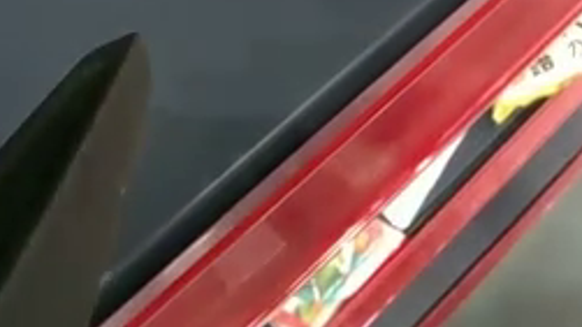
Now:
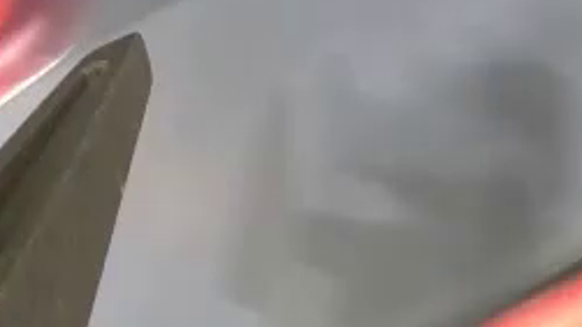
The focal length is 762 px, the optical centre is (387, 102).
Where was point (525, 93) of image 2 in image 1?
hidden
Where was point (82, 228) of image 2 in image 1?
on the gripper
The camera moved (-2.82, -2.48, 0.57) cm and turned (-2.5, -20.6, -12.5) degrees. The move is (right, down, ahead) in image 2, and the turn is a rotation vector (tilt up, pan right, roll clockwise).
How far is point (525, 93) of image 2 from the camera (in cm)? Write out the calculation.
Same point in image 1: hidden, so can't triangulate
Depth ≈ 22.6 cm
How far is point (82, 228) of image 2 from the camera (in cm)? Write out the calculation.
Same point in image 1: it moves with the camera, so can't triangulate
Depth ≈ 9.8 cm
